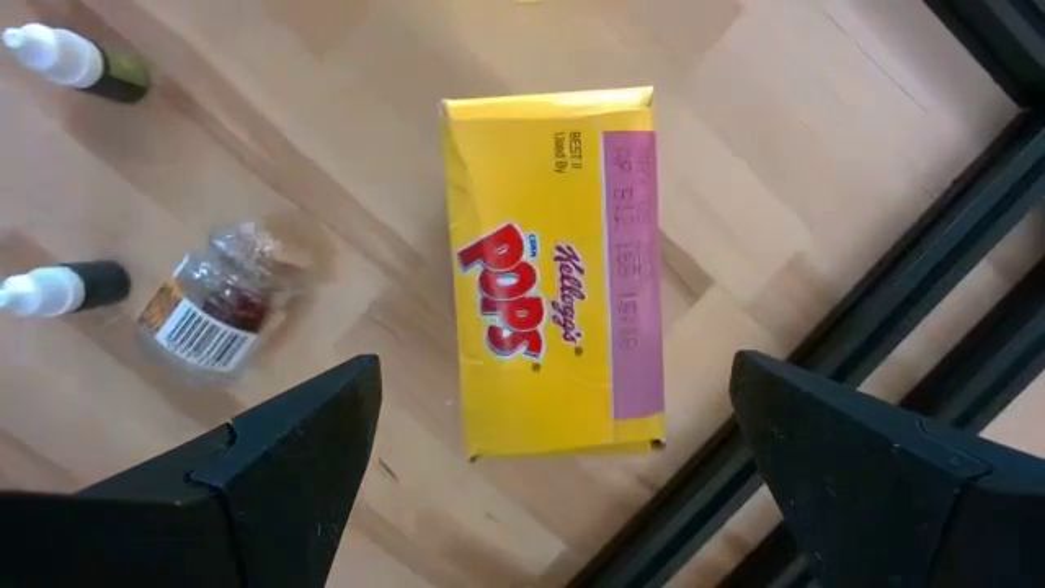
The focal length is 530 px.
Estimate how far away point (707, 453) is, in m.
0.235
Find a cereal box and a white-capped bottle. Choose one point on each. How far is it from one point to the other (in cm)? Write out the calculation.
Cereal box: pixel (549, 152), depth ≈ 9.7 cm
White-capped bottle: pixel (53, 51), depth ≈ 16.8 cm
Offset in the image plane ≈ 16.3 cm
Depth offset = 16.8 − 9.7 = 7.1 cm
Total distance = √(offset in the image plane² + depth offset²) = √(16.3² + 7.1²) = 17.8 cm
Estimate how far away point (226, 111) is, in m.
0.211
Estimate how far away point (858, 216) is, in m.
0.225
